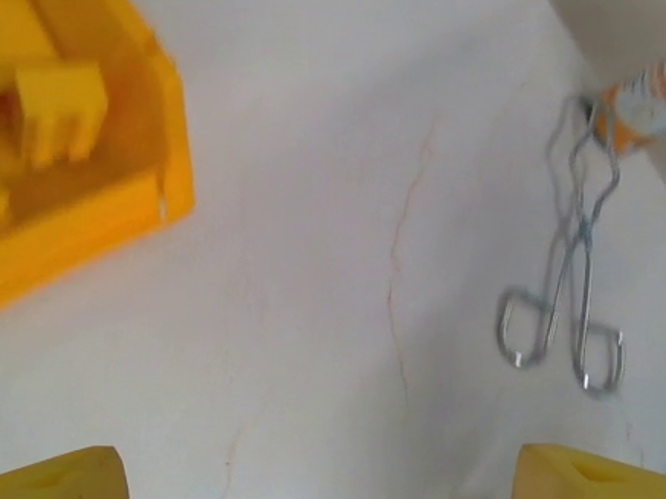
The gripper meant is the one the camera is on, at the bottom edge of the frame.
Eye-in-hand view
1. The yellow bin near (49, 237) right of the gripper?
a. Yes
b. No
b. No
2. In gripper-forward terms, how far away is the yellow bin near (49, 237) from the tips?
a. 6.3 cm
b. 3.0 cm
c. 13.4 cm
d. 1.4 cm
c. 13.4 cm
